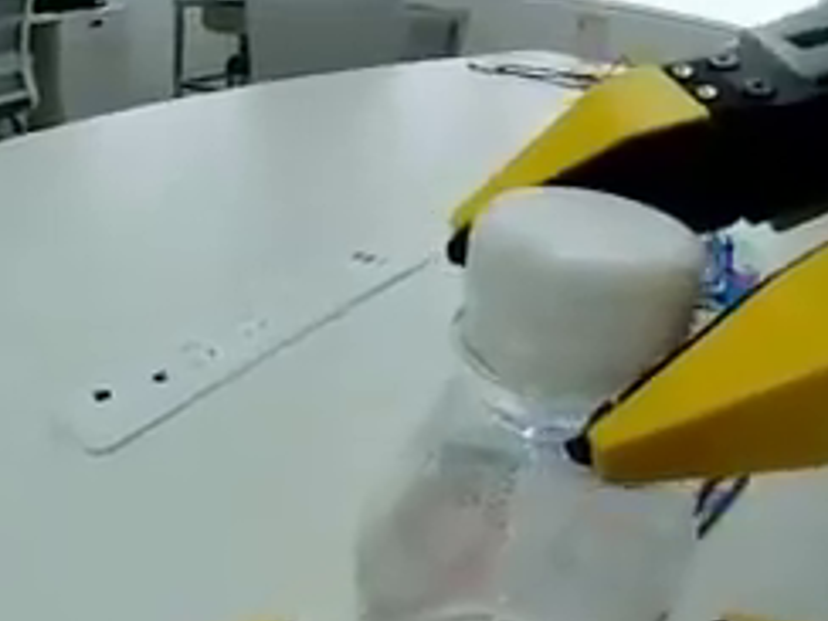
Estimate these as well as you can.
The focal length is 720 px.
For a two-finger grasp, how wide is the white cap?
A: 2.9 cm
B: 1.1 cm
C: 1.8 cm
D: 0.6 cm
A: 2.9 cm
how far between the bottle at (524, 578) and the white cap at (581, 279)
A: 4.2 cm
B: 2.3 cm
C: 7.8 cm
A: 4.2 cm
